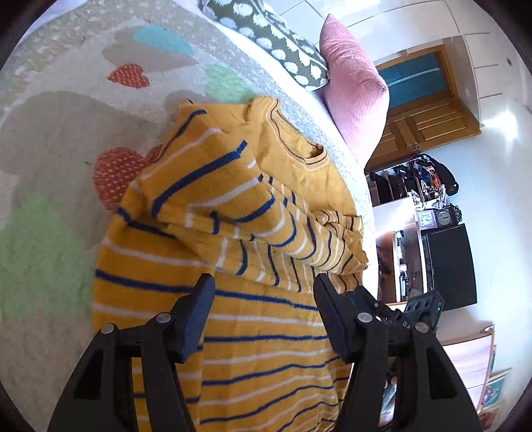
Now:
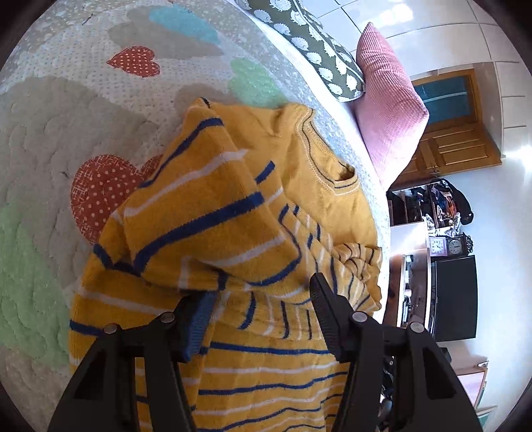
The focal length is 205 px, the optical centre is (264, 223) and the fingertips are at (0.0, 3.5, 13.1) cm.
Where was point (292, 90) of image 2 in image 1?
[259, 86]
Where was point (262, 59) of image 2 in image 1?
[230, 63]
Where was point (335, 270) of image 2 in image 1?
[312, 226]
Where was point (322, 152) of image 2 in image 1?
[291, 135]
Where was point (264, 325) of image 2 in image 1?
[257, 271]
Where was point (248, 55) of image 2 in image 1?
[219, 61]
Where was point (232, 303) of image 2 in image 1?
[229, 252]
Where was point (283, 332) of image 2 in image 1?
[274, 279]
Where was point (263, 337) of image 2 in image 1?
[257, 285]
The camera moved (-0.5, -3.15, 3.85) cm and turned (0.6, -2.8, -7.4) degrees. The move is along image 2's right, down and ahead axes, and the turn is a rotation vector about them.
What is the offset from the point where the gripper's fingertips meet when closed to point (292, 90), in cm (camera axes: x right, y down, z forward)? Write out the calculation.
Same point in image 1: (259, 86)
Lens distortion: too large to triangulate
Depth by eye: about 24.9 cm
Right of the camera: about 4.1 cm
Down from the camera: about -19.3 cm
Offset = (right, down, depth) - fingertips = (4.1, -19.3, 24.9) - (0.0, 3.5, 13.1) = (4.1, -22.8, 11.8) cm
Would closing now pinch that exact spot? no
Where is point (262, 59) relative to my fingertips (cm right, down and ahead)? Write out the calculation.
Same point in image 1: (230, 63)
Lens distortion: too large to triangulate
Depth by eye: about 21.0 cm
Right of the camera: about -0.3 cm
Down from the camera: about -21.9 cm
Offset = (right, down, depth) - fingertips = (-0.3, -21.9, 21.0) - (0.0, 3.5, 13.1) = (-0.3, -25.4, 7.9) cm
Would closing now pinch that exact spot? no
